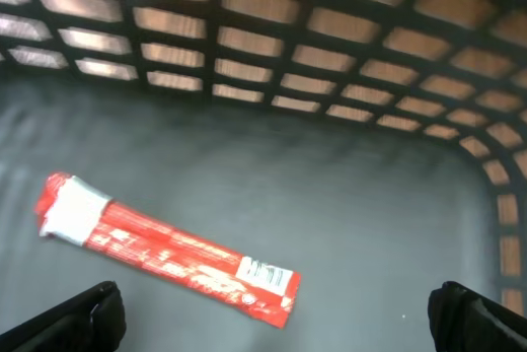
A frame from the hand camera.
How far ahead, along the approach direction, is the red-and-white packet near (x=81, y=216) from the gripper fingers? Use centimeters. 8.7 centimetres.
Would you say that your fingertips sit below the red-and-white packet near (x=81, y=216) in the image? Yes.
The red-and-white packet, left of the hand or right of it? Left.
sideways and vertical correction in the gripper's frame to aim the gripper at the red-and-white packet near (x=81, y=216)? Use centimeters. 11.3 centimetres to the left / 2.6 centimetres down.
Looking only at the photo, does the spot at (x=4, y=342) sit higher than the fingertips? No.
